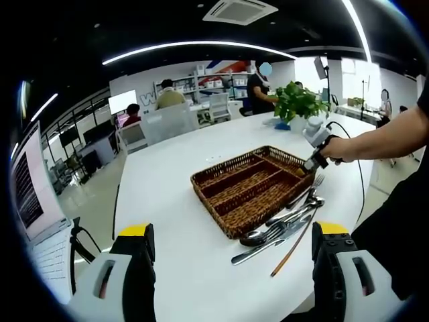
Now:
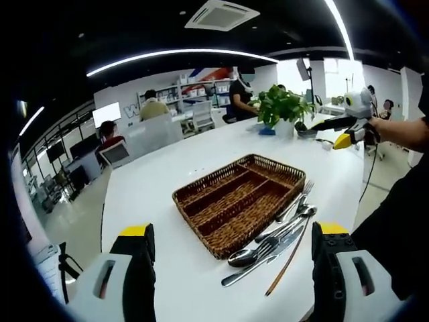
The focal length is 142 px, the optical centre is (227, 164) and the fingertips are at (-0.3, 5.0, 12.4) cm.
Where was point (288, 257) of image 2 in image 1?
[294, 242]
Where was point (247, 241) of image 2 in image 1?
[259, 223]
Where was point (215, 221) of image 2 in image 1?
[230, 203]
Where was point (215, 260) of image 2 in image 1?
[227, 239]
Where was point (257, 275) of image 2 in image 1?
[264, 256]
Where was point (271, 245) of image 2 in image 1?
[279, 229]
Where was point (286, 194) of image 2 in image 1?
[296, 184]
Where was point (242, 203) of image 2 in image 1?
[256, 189]
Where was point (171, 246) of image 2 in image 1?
[186, 224]
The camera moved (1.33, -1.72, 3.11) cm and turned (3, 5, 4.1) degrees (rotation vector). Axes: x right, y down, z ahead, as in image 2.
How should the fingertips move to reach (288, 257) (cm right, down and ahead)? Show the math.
Match in image 1: (294, 242)
Lens distortion: too large to triangulate
Depth ≈ 23.0 cm
Right of the camera ≈ 12.8 cm
Down from the camera ≈ 19.3 cm
From the fingertips = (right, down, depth) - fingertips = (12.8, 19.3, 23.0) - (-0.3, 5.0, 12.4) = (13.1, 14.3, 10.6) cm
Between the fingers? no
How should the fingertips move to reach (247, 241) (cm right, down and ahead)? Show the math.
Match in image 1: (259, 223)
Lens distortion: too large to triangulate
Depth ≈ 27.6 cm
Right of the camera ≈ 4.4 cm
Down from the camera ≈ 16.6 cm
From the fingertips = (right, down, depth) - fingertips = (4.4, 16.6, 27.6) - (-0.3, 5.0, 12.4) = (4.7, 11.6, 15.2) cm
Between the fingers? no
